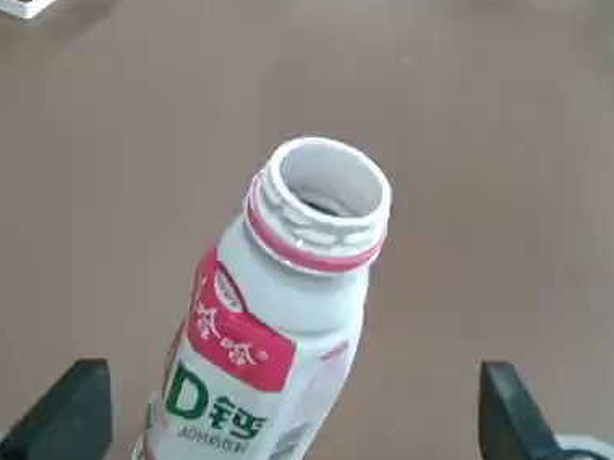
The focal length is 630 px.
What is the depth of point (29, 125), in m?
0.430
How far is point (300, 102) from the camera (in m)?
0.557
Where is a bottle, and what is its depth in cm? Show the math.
Location: (260, 358)
Edge pixels: (184, 320), (346, 376)
Size in the image = √((346 - 184)² + (376 - 320)²) = 171 px
Physical size ≈ 5.4 cm
Depth = focal length · physical size / size in the image = 630 · 5.4 / 171 = 19.9 cm
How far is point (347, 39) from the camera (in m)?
0.680
